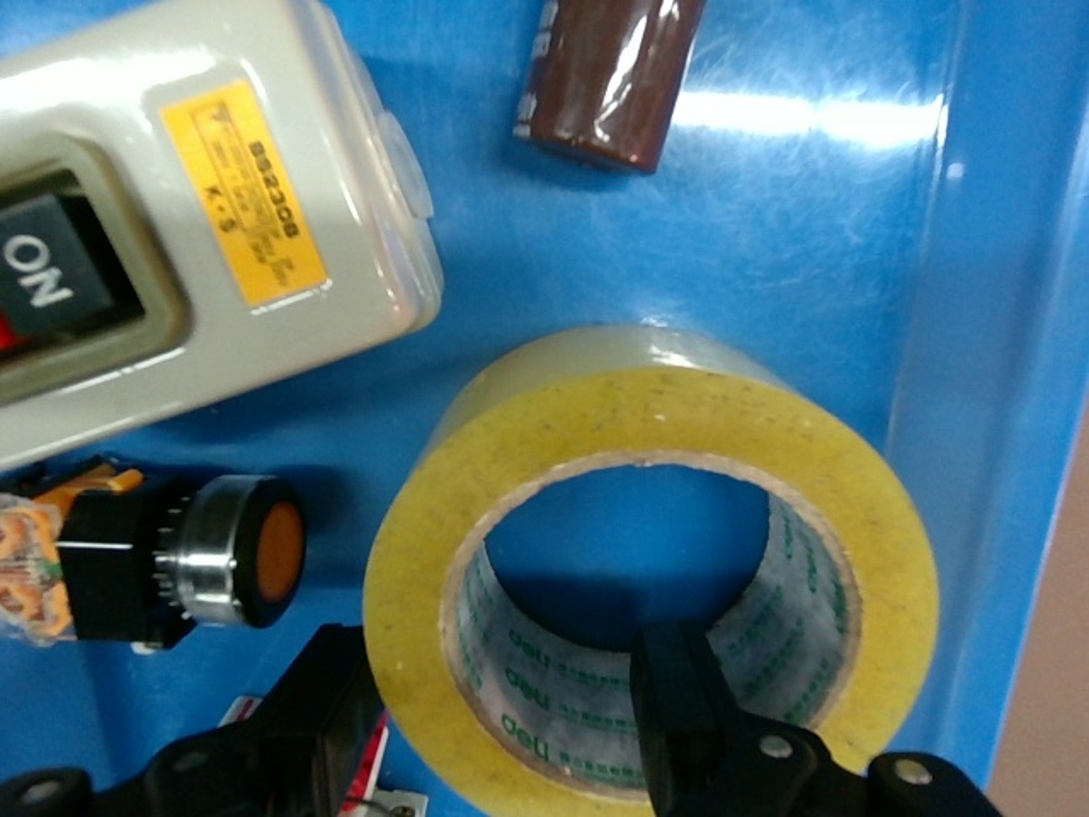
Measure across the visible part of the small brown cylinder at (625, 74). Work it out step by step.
True size ~ 2.8 cm
Endpoints: (535, 48), (679, 90)
Apparent size = sqrt((679 - 535)**2 + (90 - 48)**2) = 150 px
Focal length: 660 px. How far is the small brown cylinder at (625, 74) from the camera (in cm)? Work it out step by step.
Depth = focal length * true size / apparent size = 660 * 2.8 / 150 = 12.3 cm
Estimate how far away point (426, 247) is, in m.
0.129
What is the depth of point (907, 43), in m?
0.139
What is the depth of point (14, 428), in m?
0.110
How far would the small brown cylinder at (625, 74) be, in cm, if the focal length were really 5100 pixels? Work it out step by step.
Depth = focal length * true size / apparent size = 5100 * 2.8 / 150 = 95.2 cm
